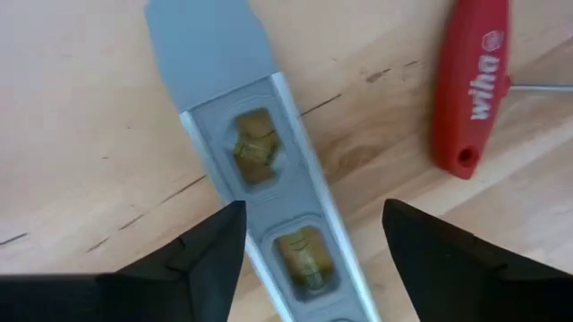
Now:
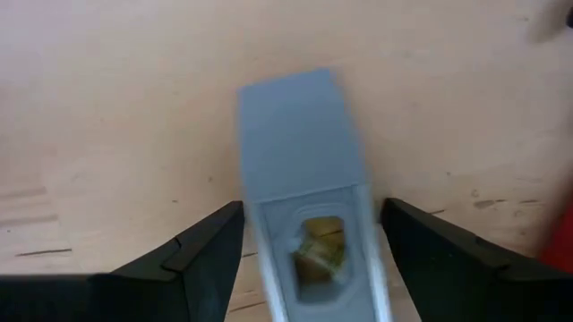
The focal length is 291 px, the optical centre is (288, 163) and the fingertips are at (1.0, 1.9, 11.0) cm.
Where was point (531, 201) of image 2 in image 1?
[412, 63]
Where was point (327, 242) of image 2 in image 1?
[263, 144]
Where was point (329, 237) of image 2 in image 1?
[265, 139]
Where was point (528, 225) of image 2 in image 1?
[418, 85]
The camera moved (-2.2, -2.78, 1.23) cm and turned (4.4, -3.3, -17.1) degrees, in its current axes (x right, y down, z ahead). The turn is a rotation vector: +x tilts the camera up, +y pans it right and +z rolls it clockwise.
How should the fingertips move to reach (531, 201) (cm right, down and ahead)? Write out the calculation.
Same point in image 1: (412, 63)
Lens distortion: small
Corrected for the turn = (412, 63) rotated by (-4.4, 3.3, 17.1) degrees = (451, 128)
Disparity in x = 451 - 531 = -80 px
Pixels from centre = 451 - 288 = 163 px
Depth = (focal length · move right - pixels from centre · move ahead) / disparity = (291 · (-2.2) - 163 · 1.23) / (-80) = (-640.2 - 200.49) / (-80) = -840.69 / (-80) = 10.5 cm
Right of the camera = (x - centre x) · depth / focal length = (531 - 288) · 10.5 / 291 = 8.8 cm
Down from the camera = (y - centre y) · depth / focal length = (201 - 163) · 10.5 / 291 = 1.4 cm
Offset = (right, down, depth) - fingertips = (8.8, 1.4, 10.5) - (1.0, 1.9, 11.0) = (7.8, -0.5, -0.5) cm
Is that point where the fingertips would close? no
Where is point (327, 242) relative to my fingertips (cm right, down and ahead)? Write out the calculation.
Same point in image 1: (263, 144)
Lens distortion: small
Corrected for the turn = (263, 144) rotated by (-4.4, 3.3, 17.1) degrees = (283, 162)
Disparity in y = 162 - 242 = -80 px
Pixels from centre = 162 - 163 = -1 px
Depth = (focal length · move down - pixels from centre · move ahead) / disparity = (291 · (-2.78) - (-1) · 1.23) / (-80) = (-808.98 - (-1.23)) / (-80) = -807.75 / (-80) = 10.1 cm
Right of the camera = (x - centre x) · depth / focal length = (327 - 288) · 10.1 / 291 = 1.4 cm
Down from the camera = (y - centre y) · depth / focal length = (242 - 163) · 10.1 / 291 = 2.7 cm
Offset = (right, down, depth) - fingertips = (1.4, 2.7, 10.1) - (1.0, 1.9, 11.0) = (0.4, 0.8, -0.9) cm
Is that point where the fingertips would close? yes
